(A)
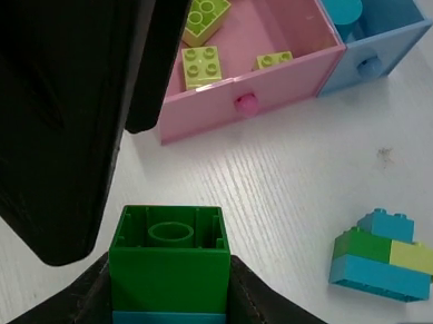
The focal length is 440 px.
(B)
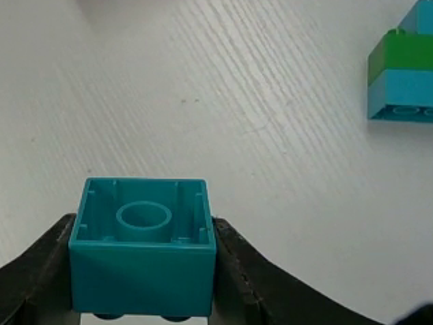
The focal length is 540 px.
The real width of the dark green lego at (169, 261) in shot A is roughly 1.2 inches.
